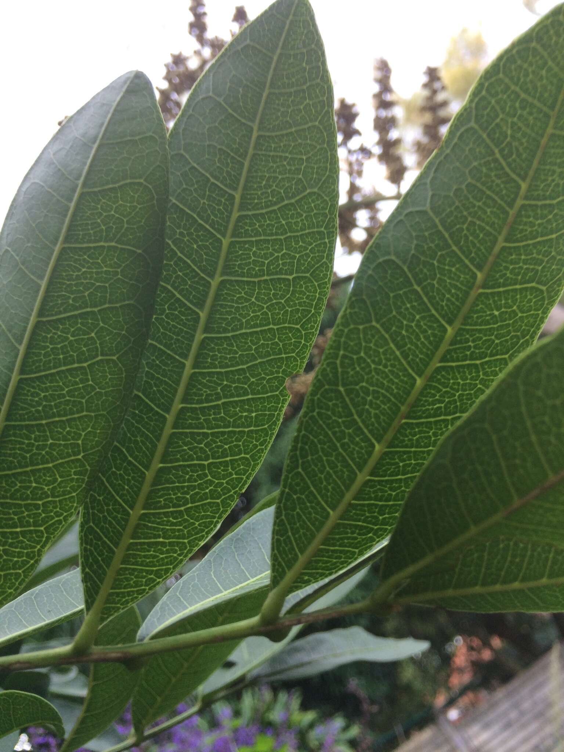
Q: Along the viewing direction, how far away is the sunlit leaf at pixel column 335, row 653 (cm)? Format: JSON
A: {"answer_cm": 27.2}
